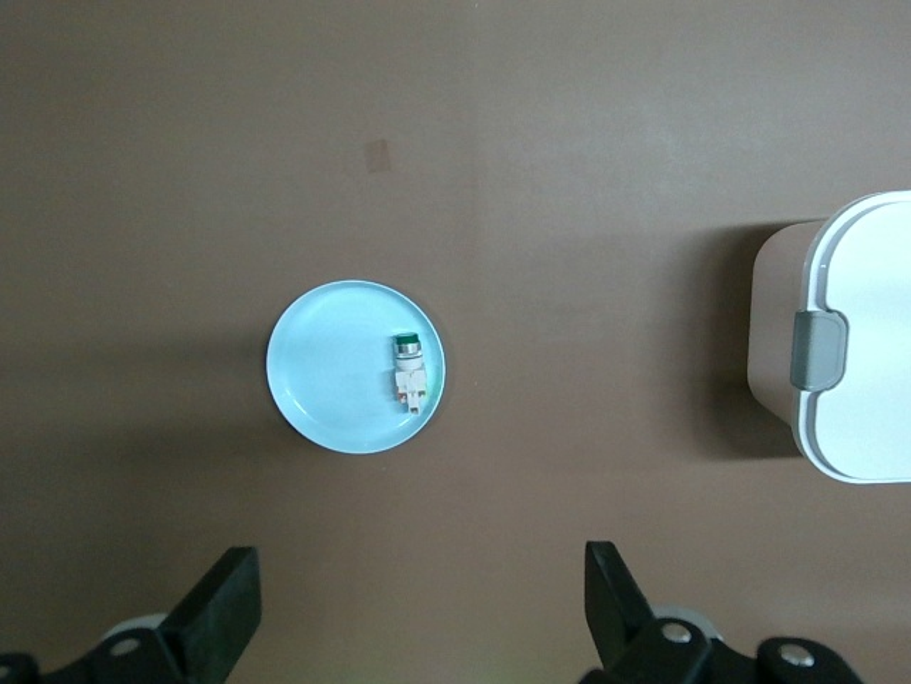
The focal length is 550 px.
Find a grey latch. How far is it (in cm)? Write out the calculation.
Pixel: (820, 331)
Opposite edges: (816, 391), (821, 311)
Size in the image = √((821 − 816)² + (391 − 311)²) = 80 px
Physical size ≈ 6.4 cm
Depth = focal length × physical size ÷ size in the image = 550 × 6.4 ÷ 80 = 44.0 cm
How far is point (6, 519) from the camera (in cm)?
61.6
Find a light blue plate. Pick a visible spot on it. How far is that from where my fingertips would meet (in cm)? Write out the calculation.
Where the fingertips would meet: pixel (425, 557), depth ≈ 16.4 cm
Light blue plate: pixel (330, 362), depth ≈ 58.1 cm
Forward = object depth − fingertip depth = 58.1 − 16.4 = 41.7 cm
Right of the fingertips ≈ -12.6 cm
Down from the fingertips ≈ -4.7 cm
Straight-line distance = √(forward² + right² + down²) = √(41.7² + (-12.6)² + (-4.7)²) = 43.8 cm
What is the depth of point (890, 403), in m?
0.442
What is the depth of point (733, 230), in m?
0.564
